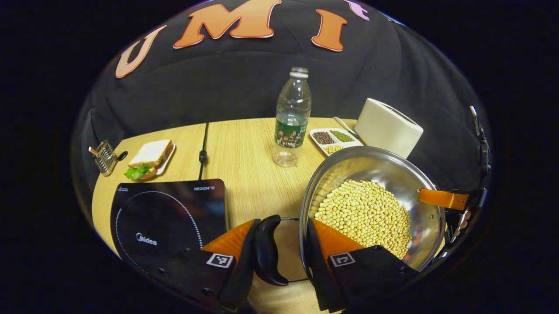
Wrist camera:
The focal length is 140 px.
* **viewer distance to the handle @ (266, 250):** 9 centimetres
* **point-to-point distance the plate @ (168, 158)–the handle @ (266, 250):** 36 centimetres
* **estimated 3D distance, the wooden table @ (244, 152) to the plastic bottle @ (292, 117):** 18 centimetres
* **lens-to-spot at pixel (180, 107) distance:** 38 centimetres
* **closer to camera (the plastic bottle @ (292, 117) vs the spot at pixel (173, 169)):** the plastic bottle @ (292, 117)
